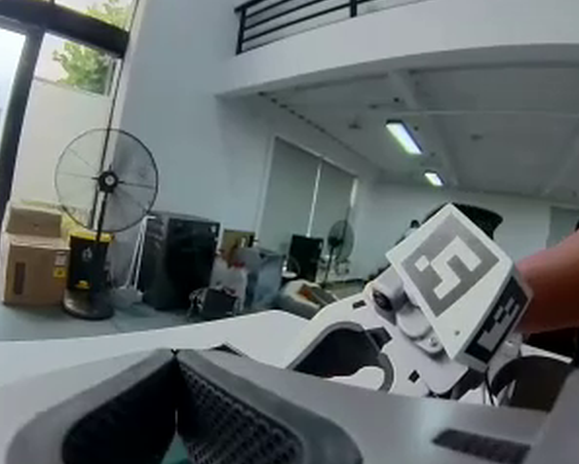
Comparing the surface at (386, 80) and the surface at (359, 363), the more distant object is the surface at (386, 80).
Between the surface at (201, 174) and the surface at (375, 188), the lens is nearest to the surface at (201, 174).
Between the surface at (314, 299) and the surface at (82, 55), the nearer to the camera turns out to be the surface at (82, 55).
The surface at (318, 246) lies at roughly 5.34 metres from the camera.
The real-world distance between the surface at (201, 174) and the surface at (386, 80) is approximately 2.40 metres.
